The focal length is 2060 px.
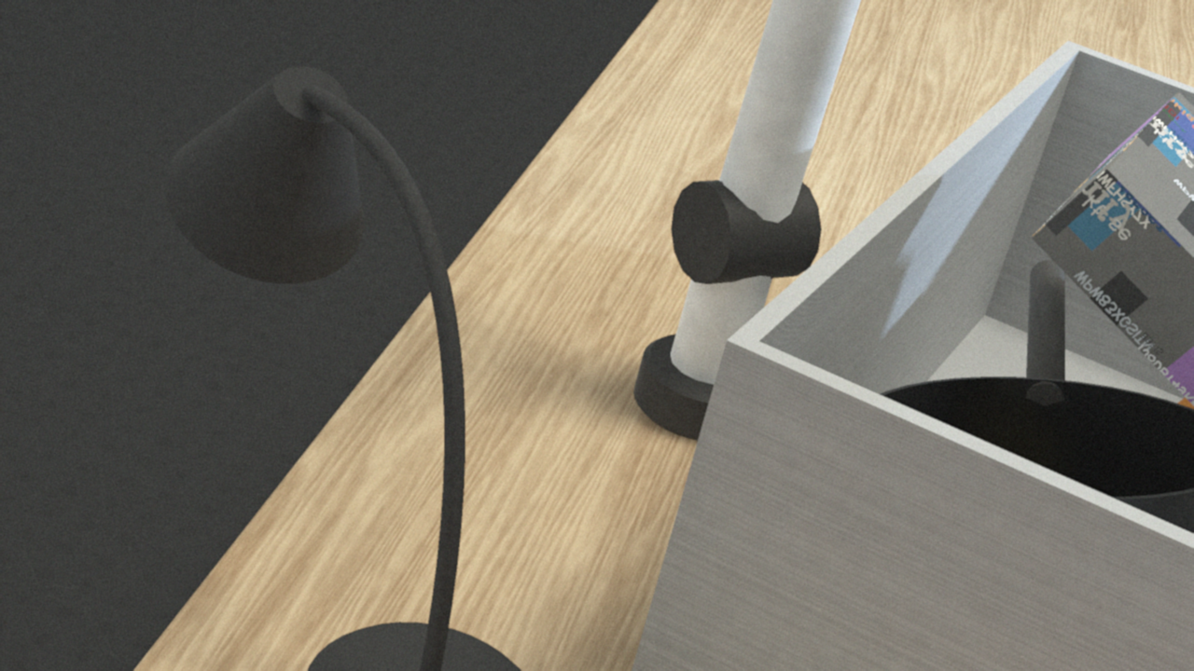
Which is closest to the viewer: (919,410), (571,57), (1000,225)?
(919,410)

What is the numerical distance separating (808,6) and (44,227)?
6.727ft

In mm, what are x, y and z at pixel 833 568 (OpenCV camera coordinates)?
(113, 111, 978)

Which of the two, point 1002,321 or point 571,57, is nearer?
point 1002,321

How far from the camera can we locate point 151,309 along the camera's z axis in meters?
2.87

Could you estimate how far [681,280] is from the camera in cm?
149.2

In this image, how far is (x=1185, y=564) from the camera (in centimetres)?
89.4

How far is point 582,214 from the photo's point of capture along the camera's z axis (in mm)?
1549

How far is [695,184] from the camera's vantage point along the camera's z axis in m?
1.25

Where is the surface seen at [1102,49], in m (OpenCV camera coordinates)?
(0.530, -0.300, 2.157)

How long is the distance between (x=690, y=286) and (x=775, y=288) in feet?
0.77

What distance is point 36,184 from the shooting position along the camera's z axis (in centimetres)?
310.7

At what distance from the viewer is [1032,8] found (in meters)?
2.23

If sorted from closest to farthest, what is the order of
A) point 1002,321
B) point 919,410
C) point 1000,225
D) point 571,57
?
point 919,410, point 1000,225, point 1002,321, point 571,57

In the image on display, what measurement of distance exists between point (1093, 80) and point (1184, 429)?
0.40 m

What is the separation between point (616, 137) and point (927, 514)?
794 millimetres

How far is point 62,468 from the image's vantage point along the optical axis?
8.225 feet

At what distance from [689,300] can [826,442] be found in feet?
1.13

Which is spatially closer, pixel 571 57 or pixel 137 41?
pixel 137 41

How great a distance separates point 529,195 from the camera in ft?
5.11

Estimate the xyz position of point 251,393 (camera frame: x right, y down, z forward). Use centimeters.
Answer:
(-46.1, 7.8, 274.0)

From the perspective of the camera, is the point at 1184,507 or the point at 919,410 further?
the point at 919,410

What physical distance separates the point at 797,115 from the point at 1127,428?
261 millimetres
